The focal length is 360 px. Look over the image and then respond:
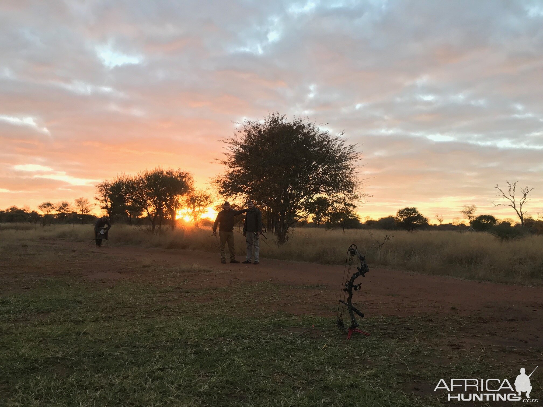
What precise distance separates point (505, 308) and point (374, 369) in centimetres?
431

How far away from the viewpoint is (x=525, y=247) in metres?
12.9

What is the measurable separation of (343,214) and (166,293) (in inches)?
497

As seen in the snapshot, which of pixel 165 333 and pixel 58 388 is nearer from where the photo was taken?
pixel 58 388

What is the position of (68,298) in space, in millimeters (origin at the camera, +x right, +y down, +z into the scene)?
(-3670, 1729, 6605)

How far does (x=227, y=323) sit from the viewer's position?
5.05m

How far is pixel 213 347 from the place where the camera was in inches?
162

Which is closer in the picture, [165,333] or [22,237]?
[165,333]

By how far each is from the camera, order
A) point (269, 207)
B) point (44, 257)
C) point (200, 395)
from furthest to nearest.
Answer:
point (269, 207) > point (44, 257) > point (200, 395)

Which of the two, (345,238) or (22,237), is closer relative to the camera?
(345,238)

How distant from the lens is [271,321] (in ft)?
17.1

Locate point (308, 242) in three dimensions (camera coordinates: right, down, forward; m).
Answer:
(1.71, 1.78, 16.81)

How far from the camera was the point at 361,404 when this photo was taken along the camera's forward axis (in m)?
2.85

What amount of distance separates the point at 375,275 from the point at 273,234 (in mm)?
8684

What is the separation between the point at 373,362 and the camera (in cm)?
375

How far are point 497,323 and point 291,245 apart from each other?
10.4m

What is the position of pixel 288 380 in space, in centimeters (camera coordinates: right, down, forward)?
(15, 159, 328)

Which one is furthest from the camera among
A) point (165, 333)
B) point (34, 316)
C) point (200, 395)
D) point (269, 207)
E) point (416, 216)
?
point (416, 216)

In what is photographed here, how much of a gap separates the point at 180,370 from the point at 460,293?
22.4 feet

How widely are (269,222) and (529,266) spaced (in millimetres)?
12023

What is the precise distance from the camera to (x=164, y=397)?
2.93 m

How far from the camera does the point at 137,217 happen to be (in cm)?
3797

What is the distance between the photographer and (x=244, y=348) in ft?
13.4
